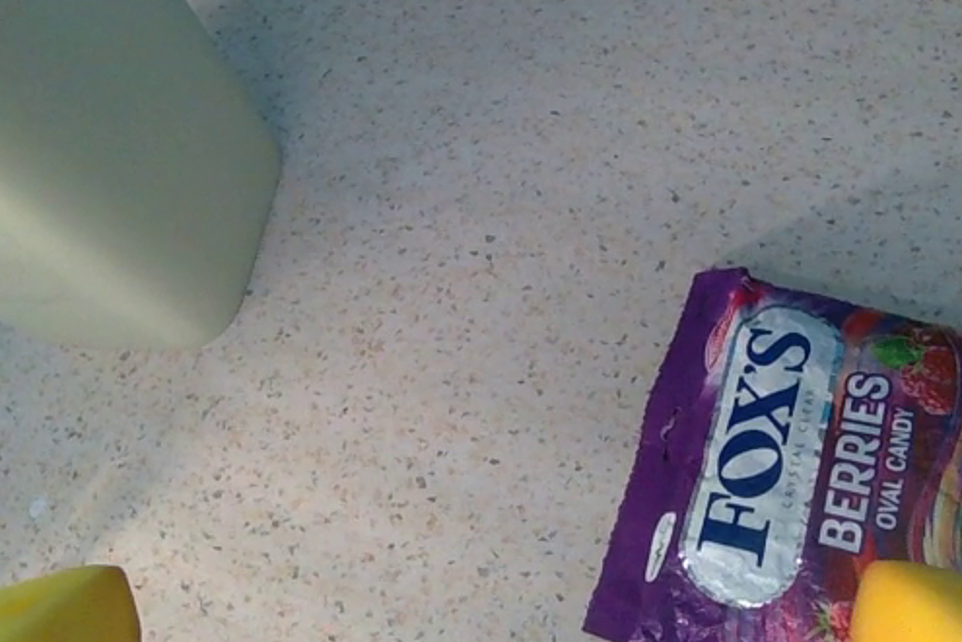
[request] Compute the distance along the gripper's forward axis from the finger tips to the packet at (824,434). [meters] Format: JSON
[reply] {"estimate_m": 0.119}
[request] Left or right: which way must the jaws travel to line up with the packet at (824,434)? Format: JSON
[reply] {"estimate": "right"}
